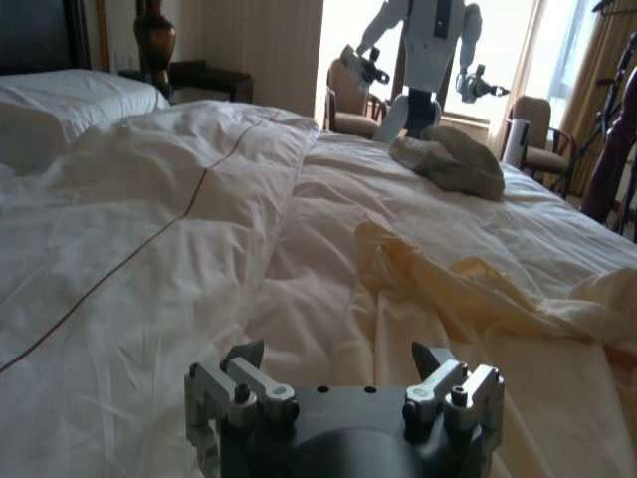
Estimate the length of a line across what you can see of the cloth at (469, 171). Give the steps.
True span ≈ 37.9 cm
Endpoints: (418, 140), (503, 191)
Apparent span = sqrt((503 - 418)^2 + (191 - 140)^2) = 99 px
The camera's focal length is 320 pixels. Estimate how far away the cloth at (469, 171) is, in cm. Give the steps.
Depth = focal length * true span / apparent span = 320 * 37.9 / 99 = 122.5 cm
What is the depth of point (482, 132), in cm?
431.5
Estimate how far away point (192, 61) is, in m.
2.922
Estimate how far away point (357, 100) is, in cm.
356.3
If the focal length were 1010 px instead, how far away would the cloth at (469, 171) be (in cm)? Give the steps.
Depth = focal length * true span / apparent span = 1010 * 37.9 / 99 = 386.7 cm
